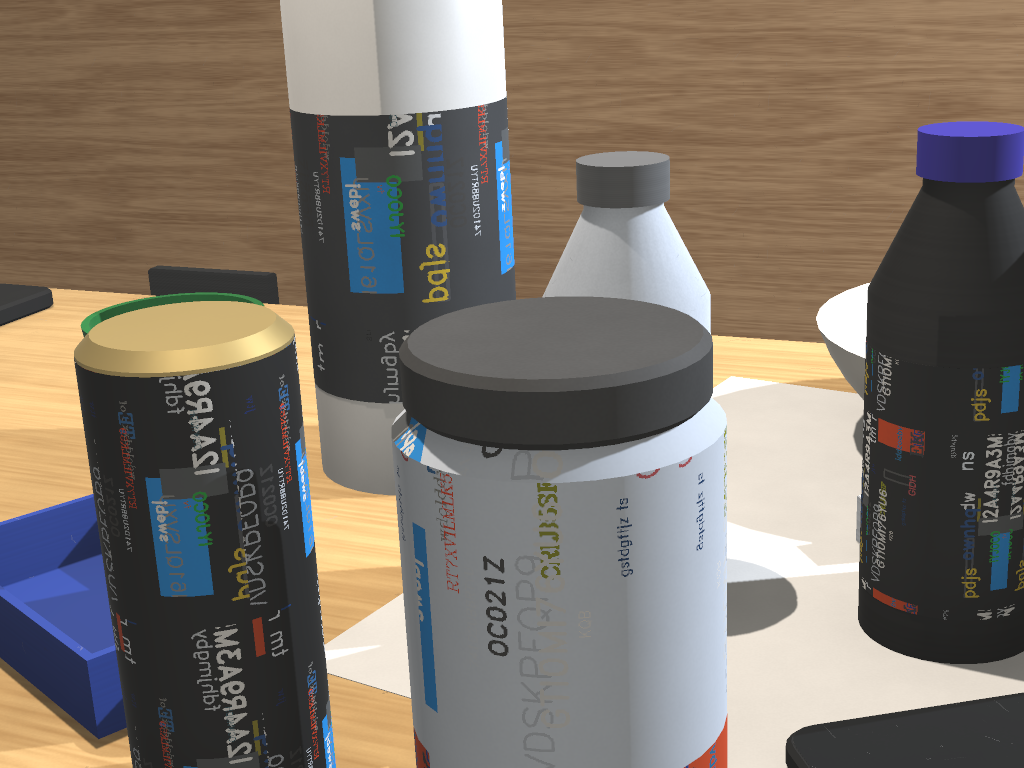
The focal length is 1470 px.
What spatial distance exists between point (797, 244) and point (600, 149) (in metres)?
0.445

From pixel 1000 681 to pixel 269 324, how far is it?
245 mm

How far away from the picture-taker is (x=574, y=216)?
306.6 centimetres

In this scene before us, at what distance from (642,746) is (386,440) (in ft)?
0.981

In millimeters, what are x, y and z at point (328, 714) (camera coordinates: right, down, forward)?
(-49, 88, 390)

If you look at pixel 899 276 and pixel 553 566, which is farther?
pixel 899 276

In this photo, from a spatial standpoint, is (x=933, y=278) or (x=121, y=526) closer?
(x=121, y=526)

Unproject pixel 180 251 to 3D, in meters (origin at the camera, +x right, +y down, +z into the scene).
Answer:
(-0.781, -0.312, 3.458)

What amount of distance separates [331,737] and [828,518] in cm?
24.1

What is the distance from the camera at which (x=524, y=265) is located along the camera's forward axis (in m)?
3.142

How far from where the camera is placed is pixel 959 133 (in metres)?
0.420

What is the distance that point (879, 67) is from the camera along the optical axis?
9.023 feet

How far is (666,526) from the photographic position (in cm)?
30.0

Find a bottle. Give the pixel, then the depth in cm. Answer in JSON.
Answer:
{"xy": [948, 409], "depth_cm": 42.6}

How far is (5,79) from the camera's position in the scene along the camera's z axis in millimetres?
3493

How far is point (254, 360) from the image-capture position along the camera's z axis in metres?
0.343

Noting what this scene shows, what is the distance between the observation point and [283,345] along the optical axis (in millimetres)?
352

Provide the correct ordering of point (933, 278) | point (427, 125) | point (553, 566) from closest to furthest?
point (553, 566), point (933, 278), point (427, 125)
